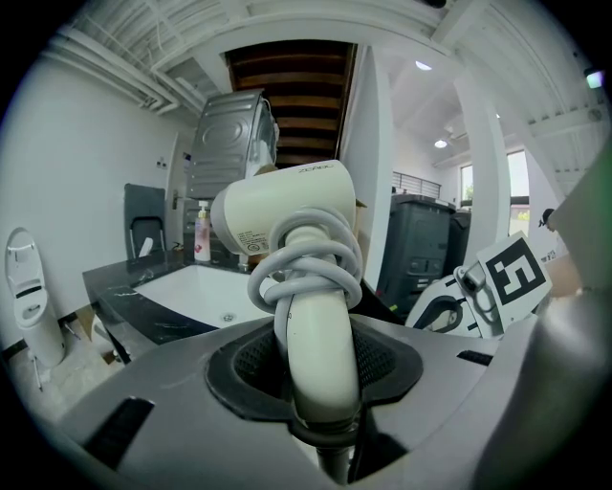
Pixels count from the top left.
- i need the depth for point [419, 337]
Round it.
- 6 centimetres
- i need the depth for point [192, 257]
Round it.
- 56 centimetres
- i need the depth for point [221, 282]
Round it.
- 43 centimetres
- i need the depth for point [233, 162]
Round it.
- 77 centimetres
